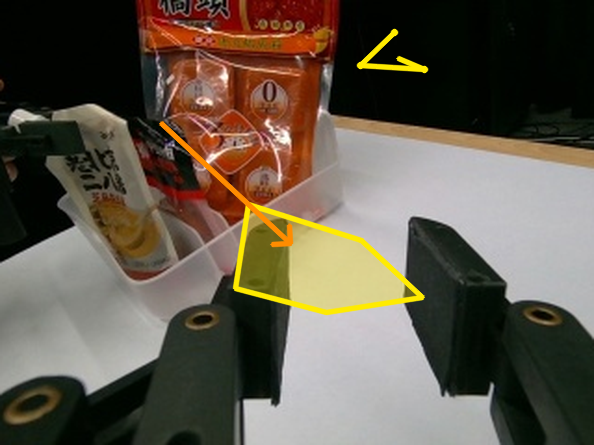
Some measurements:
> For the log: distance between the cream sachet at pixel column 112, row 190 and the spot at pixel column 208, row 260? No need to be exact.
Straight line: 4 inches.
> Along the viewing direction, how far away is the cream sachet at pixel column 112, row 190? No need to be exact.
Looks like 13 inches.
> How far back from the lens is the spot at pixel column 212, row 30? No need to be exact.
It's about 15 inches away.
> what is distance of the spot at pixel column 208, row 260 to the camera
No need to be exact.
Depth: 13 inches.
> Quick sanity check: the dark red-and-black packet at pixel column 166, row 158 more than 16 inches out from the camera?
no
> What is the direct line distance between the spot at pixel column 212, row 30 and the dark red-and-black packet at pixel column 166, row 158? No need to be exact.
Best guess: 6 inches.
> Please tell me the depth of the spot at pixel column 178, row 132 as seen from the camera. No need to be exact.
The depth is 12 inches.
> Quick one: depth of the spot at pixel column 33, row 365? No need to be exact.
13 inches, roughly.
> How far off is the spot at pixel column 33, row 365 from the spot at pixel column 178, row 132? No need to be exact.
roughly 9 inches
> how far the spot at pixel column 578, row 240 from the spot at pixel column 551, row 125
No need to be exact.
My estimate is 75 inches.
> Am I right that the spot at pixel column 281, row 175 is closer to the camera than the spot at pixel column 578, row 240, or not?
no
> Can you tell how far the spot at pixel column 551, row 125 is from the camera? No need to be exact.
About 72 inches.
